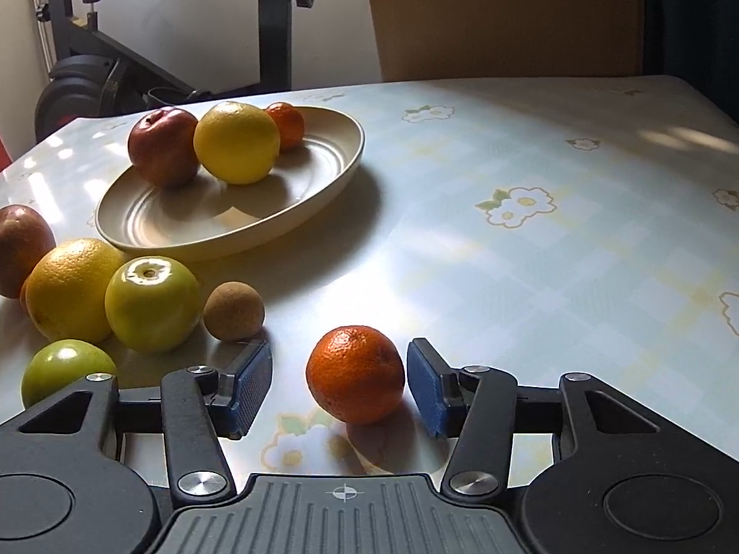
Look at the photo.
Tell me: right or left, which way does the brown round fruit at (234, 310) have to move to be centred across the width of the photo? right
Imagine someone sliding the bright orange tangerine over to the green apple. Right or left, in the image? left
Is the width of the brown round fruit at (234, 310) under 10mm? no
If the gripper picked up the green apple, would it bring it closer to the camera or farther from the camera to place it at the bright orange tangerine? closer
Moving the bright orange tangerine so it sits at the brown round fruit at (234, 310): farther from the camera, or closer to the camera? farther
